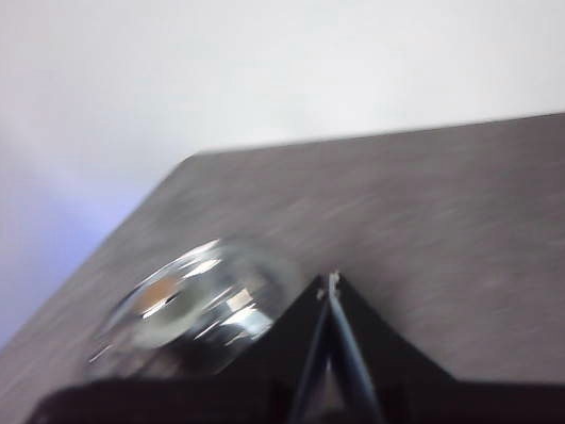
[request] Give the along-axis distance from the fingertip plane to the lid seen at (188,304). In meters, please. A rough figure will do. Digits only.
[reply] 0.25
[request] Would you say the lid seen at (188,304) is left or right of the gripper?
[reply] left
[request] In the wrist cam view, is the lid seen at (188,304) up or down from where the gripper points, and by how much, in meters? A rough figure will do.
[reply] down 0.17
